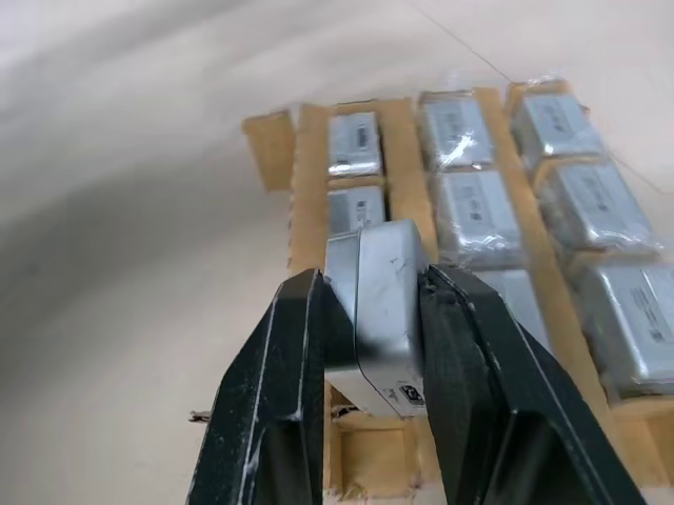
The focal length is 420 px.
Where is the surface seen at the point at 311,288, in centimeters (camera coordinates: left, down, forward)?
(0.4, 0.7, 8.4)

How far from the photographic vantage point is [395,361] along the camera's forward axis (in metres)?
0.08

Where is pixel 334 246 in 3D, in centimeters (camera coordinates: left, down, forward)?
(0.0, -0.1, 10.4)

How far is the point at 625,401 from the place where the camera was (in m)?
0.12

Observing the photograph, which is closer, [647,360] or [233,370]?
[233,370]

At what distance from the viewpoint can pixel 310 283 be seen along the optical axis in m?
0.09

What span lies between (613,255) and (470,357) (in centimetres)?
11.0

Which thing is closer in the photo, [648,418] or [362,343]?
[362,343]

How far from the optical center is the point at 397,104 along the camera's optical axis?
0.22m

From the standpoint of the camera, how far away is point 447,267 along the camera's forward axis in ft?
0.31

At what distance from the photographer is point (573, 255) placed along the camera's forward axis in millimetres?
152

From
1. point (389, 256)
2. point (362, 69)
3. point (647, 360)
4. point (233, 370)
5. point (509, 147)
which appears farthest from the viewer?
point (362, 69)

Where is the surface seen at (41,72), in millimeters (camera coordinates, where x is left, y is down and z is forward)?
(249, -154, 353)

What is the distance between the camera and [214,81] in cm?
31.2

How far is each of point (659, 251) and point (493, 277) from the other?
2.19 inches

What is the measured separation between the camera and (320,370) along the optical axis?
2.76 inches

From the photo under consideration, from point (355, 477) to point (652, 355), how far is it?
99mm

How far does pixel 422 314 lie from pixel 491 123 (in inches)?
5.55

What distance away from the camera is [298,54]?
0.32 m

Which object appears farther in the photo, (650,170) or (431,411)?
(650,170)

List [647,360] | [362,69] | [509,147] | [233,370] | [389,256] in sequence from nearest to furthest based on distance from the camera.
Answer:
1. [233,370]
2. [389,256]
3. [647,360]
4. [509,147]
5. [362,69]

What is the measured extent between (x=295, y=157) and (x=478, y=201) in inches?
4.07

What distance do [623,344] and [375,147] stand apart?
11.9cm
